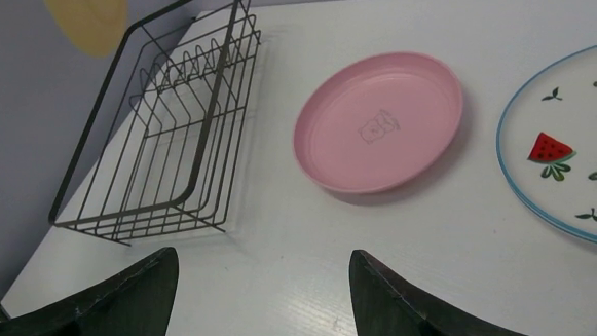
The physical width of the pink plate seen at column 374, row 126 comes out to twenty centimetres.
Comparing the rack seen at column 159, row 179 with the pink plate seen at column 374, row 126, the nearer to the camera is the pink plate.
